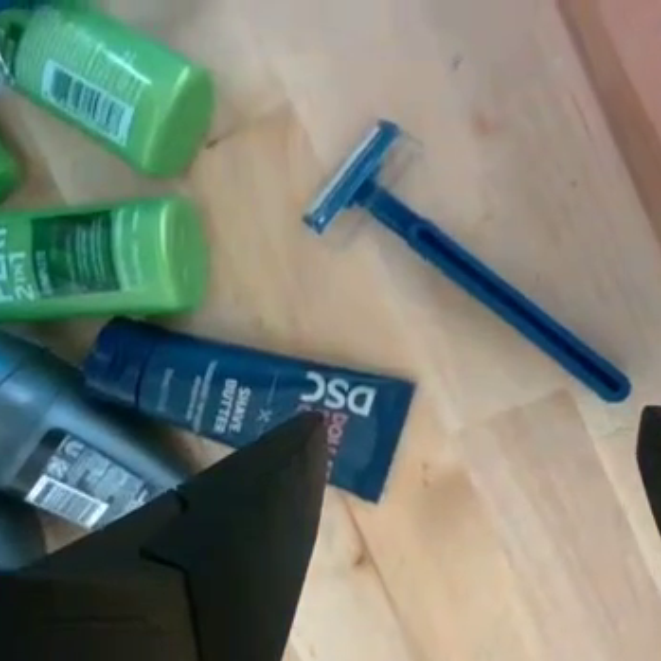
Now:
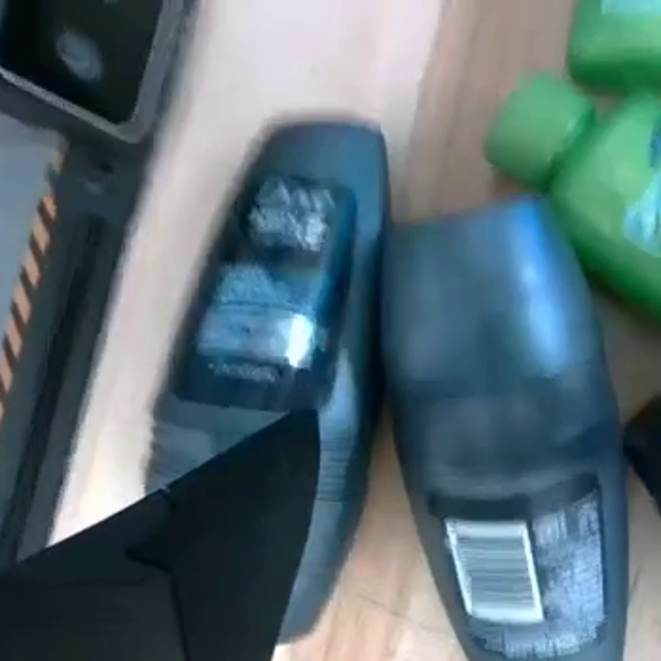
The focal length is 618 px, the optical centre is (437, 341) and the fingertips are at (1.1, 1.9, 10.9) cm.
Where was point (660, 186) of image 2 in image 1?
out of view
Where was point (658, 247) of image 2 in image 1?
[9, 294]
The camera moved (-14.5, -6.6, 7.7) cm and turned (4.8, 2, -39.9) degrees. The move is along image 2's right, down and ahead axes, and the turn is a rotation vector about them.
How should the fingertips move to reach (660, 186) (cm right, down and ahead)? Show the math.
Same point in image 1: out of view, so can't triangulate
Estimated depth ~ 11.4 cm
Right of the camera = (x - centre x) * depth / focal length = (660 - 437) * 11.4 / 618 = 4.1 cm
Down from the camera = (y - centre y) * depth / focal length = (186 - 341) * 11.4 / 618 = -2.9 cm
Offset = (right, down, depth) - fingertips = (4.1, -2.9, 11.4) - (1.1, 1.9, 10.9) = (3.0, -4.8, 0.5) cm
Would closing now pinch that exact spot? no
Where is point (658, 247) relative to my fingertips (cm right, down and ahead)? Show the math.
Same point in image 1: (9, 294)
Lens distortion: small
Without the rotation = (9, 294) rotated by (-4.8, -2, 39.9) degrees = (102, 71)
Parallax in x = 102 - 658 = -556 px
Pixels from centre = 102 - 437 = -335 px
Depth = (focal length * move right - pixels from centre * move ahead) / parallax = (618 * (-14.5) - (-335) * 7.7) / (-556) = (-8961 - (-2579.5)) / (-556) = -6381.5 / (-556) = 11.5 cm
Right of the camera = (x - centre x) * depth / focal length = (658 - 437) * 11.5 / 618 = 4.1 cm
Down from the camera = (y - centre y) * depth / focal length = (247 - 341) * 11.5 / 618 = -1.7 cm
Offset = (right, down, depth) - fingertips = (4.1, -1.7, 11.5) - (1.1, 1.9, 10.9) = (3.0, -3.6, 0.6) cm
Would closing now pinch that exact spot? no
